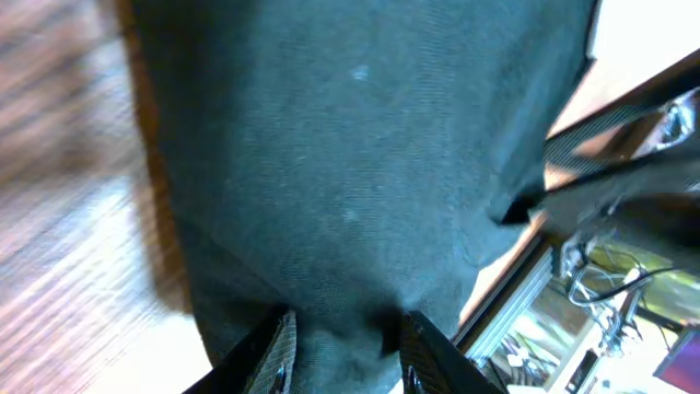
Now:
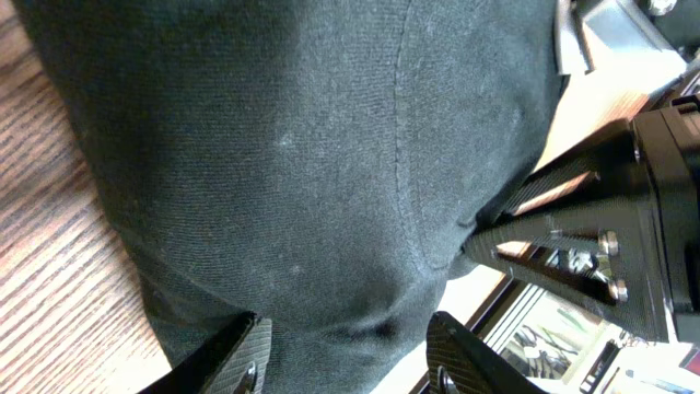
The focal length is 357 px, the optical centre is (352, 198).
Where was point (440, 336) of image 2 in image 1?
on the gripper
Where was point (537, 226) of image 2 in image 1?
moved
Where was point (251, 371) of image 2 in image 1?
on the gripper
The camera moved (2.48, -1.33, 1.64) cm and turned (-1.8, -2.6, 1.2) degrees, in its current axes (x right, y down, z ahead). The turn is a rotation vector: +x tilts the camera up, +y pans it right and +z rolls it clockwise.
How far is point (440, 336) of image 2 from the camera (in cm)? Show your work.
Same point in image 1: it moves with the camera, so can't triangulate
Depth by eye ≈ 8.3 cm
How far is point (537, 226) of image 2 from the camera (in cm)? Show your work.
Same point in image 1: it moved, so can't triangulate
Depth by eye ≈ 14.8 cm
